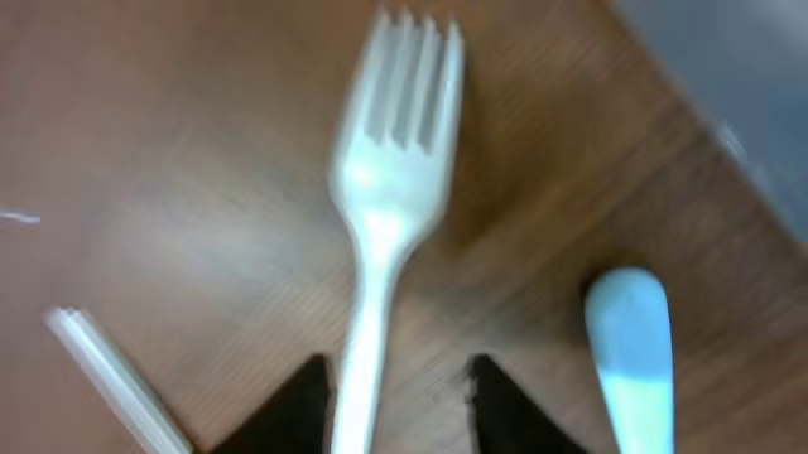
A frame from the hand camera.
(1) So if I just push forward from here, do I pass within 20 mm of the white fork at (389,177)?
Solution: no
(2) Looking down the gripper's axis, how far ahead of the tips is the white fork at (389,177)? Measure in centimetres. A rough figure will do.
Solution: approximately 2 cm
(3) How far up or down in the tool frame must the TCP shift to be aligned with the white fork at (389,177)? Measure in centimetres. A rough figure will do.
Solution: 4 cm up
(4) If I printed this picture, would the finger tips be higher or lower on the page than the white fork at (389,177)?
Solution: lower
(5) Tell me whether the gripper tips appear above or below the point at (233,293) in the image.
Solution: below
